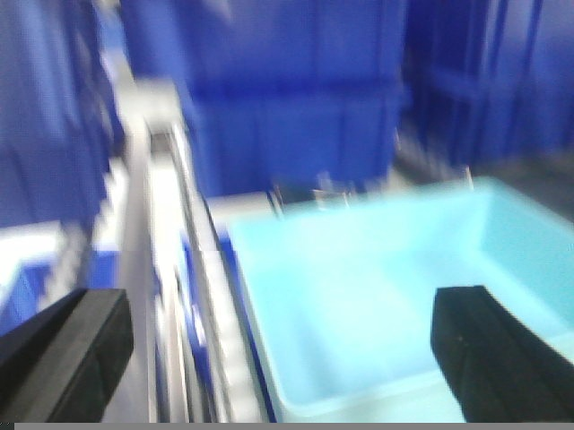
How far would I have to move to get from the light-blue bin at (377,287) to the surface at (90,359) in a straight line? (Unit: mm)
392

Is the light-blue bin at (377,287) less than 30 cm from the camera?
No.

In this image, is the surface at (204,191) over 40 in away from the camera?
No.

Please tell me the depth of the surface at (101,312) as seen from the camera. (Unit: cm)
10.1

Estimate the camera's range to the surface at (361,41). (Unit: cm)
66.6

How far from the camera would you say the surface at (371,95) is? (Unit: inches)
26.4

